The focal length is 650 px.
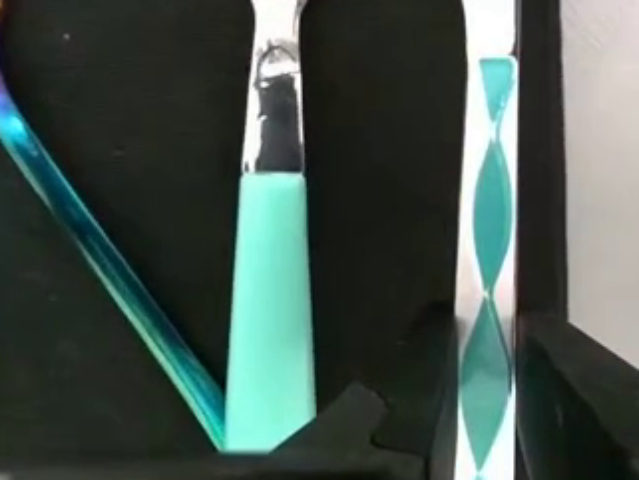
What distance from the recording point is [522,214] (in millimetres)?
116

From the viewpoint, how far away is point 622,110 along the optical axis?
0.393 ft

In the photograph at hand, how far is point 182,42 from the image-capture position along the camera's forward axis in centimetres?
10.7

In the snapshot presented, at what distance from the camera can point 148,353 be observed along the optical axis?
123mm

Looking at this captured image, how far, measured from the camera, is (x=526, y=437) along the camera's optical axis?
94 millimetres

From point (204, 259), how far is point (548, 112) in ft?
0.221

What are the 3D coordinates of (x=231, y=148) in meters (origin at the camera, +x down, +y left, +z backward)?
(-0.015, 0.014, -0.112)

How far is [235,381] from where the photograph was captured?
0.393 feet

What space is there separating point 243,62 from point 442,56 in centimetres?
3.3

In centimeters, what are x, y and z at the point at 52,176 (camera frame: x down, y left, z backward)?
(-1.1, 4.3, -11.4)

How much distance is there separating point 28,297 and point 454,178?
77 mm

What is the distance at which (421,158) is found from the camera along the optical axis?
0.113 meters

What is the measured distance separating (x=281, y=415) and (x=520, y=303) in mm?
48

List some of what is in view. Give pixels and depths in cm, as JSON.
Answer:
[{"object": "teal-handled utensil", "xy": [482, 255], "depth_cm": 11.2}]

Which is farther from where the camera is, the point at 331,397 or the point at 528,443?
the point at 331,397

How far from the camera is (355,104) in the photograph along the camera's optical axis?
4.38 inches
